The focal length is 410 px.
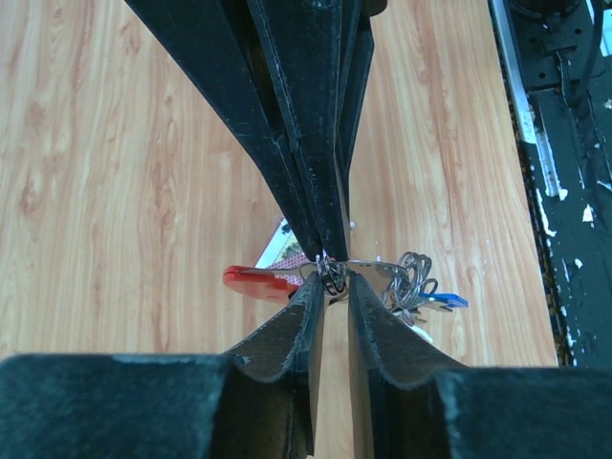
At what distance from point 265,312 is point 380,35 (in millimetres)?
315

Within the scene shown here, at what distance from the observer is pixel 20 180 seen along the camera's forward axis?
53.7 centimetres

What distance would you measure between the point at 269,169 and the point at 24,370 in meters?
0.081

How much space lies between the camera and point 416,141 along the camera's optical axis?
1.310 ft

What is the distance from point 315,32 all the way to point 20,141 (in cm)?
59.7

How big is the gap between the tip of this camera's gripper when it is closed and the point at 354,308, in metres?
0.039

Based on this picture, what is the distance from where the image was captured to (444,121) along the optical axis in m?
0.397

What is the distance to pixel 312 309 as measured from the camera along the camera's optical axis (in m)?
0.108

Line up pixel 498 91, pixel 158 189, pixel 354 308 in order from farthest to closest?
1. pixel 158 189
2. pixel 498 91
3. pixel 354 308

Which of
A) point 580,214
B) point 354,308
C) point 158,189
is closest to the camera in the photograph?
point 354,308

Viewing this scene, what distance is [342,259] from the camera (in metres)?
0.130

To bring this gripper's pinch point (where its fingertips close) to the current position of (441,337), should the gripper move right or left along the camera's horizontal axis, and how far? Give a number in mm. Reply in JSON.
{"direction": "right", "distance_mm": 105}

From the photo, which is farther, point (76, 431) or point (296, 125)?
point (296, 125)

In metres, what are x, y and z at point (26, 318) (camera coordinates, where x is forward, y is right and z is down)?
(0.478, -0.308, 0.099)

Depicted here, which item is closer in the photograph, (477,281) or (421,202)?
(477,281)

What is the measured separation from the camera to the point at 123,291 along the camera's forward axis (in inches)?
17.76

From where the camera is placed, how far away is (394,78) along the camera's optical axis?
1.393ft

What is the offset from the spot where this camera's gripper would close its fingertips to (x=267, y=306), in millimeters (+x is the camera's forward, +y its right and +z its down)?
(250, -47, 55)

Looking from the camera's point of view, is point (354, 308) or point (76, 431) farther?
point (354, 308)

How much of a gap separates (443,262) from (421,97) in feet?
0.560

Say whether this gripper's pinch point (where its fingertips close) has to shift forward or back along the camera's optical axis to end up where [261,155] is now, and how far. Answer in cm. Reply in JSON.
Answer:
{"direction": "back", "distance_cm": 4.1}

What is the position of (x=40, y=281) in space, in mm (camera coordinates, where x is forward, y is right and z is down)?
(486, -297, 59)

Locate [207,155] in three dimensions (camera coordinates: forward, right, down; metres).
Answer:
(0.466, -0.107, -0.082)

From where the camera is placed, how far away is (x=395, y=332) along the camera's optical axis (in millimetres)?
92

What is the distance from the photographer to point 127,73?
0.534m

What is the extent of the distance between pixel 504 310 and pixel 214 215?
296 mm

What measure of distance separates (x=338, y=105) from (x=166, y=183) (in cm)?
40.0
